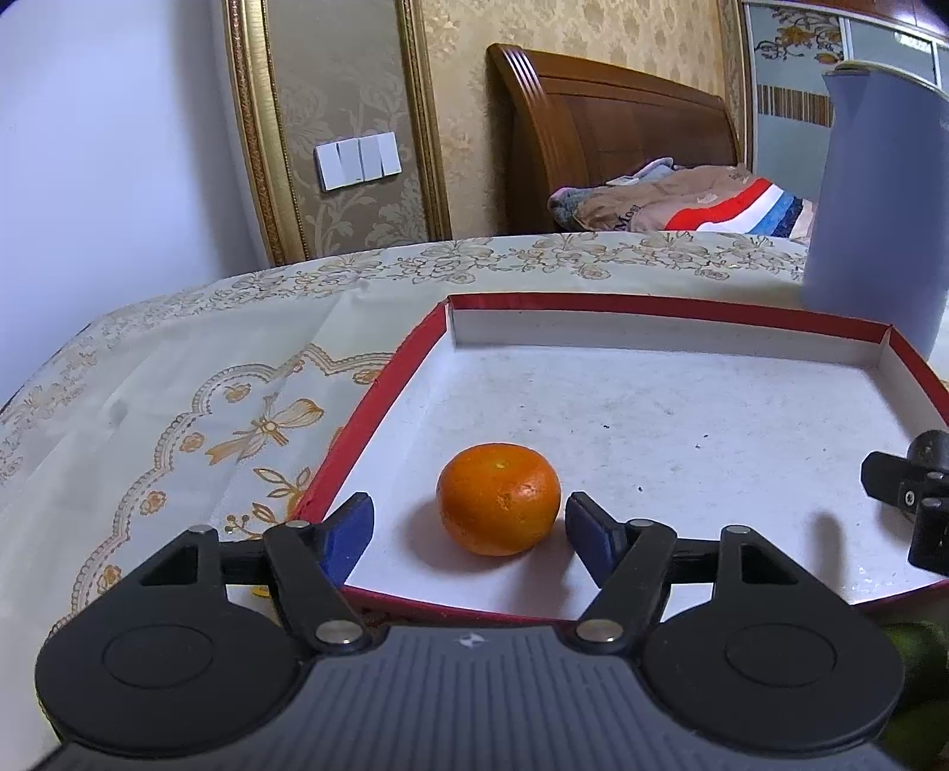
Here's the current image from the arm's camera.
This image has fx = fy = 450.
**Assuming the axes x right, y down, z forward, what is the location of the mandarin in mm relative to the camera?**
(10, 33, 146)

